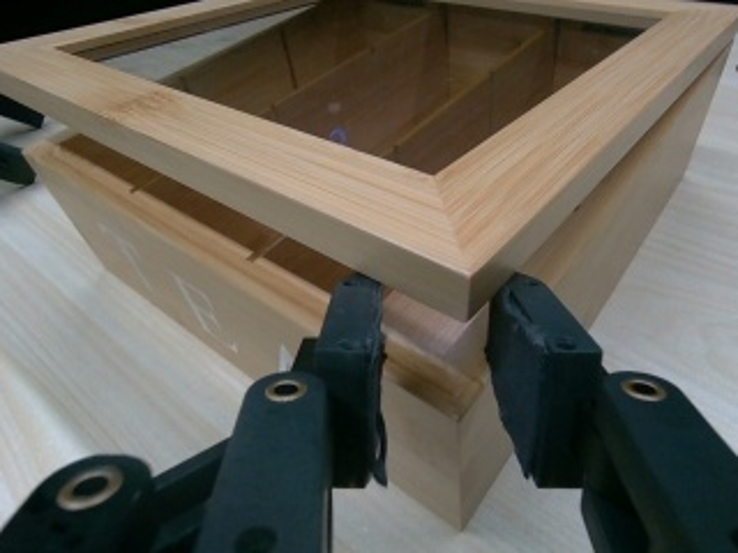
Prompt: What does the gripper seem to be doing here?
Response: Opening or closing the box's lid

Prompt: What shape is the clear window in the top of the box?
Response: It looks rectangular, seen at an angle.

Prompt: How far is the box at pixel (169, 286) from where the picture was taken?
Response: about 20.8 cm

Prompt: How long would a straight line from the surface at (702, 183) to the lid at pixel (367, 197) be?
Response: about 25.1 cm

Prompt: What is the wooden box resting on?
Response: A pale, wood-grained surface

Prompt: Which would the camera see as farther away: the surface at (547, 157) or the surface at (478, 291)?
Response: the surface at (547, 157)

